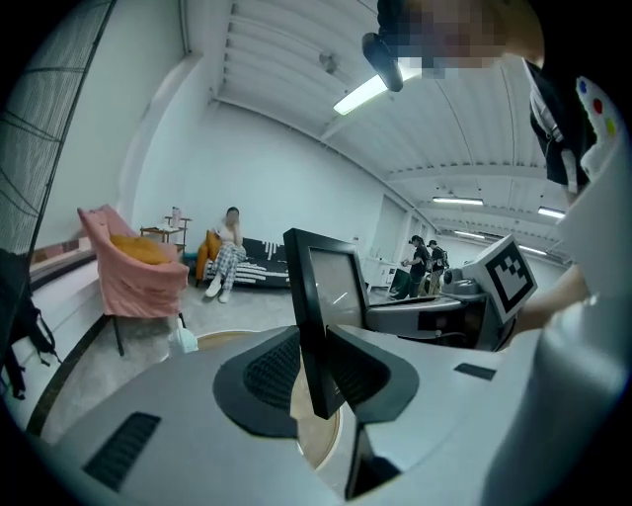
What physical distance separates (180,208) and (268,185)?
1406 mm

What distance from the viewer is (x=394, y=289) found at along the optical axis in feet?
12.249

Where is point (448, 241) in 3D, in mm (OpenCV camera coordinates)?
(5090, -474, 4483)

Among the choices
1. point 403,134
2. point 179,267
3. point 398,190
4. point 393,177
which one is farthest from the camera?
point 398,190

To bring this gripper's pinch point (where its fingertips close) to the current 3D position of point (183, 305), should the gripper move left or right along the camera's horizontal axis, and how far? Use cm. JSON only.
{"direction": "left", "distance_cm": 129.8}

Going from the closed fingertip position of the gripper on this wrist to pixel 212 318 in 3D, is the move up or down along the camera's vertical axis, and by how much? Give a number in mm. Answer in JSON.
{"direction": "down", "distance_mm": 553}

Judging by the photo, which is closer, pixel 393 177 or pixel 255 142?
pixel 255 142

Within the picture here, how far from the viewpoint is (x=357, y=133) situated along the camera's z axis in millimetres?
2193

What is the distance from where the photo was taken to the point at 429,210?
4140 mm

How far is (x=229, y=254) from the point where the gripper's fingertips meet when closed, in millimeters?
1730

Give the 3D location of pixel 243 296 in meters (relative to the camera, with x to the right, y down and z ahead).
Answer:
(-0.885, 0.539, 1.735)

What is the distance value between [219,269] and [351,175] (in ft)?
10.039

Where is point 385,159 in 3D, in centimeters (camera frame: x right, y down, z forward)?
(154.7, -204.2, 271.6)

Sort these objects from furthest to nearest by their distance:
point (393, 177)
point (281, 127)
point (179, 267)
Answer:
point (393, 177) > point (281, 127) > point (179, 267)

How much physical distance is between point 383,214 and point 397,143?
1.977 meters

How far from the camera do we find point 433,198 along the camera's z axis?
9.771 ft

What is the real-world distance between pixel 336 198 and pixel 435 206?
332.4 cm

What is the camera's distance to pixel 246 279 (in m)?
1.763

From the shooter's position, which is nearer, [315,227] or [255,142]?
[255,142]

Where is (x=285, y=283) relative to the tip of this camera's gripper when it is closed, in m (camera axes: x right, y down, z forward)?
(-0.394, 0.348, 1.907)

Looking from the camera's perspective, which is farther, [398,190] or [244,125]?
[398,190]

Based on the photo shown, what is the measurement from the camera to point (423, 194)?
3513mm

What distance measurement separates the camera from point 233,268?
1.564m

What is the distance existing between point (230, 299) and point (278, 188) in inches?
74.22

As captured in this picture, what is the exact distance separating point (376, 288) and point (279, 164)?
3.557 meters

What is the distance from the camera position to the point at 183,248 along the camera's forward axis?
156.4 cm

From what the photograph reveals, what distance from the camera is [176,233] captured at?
158.3 cm
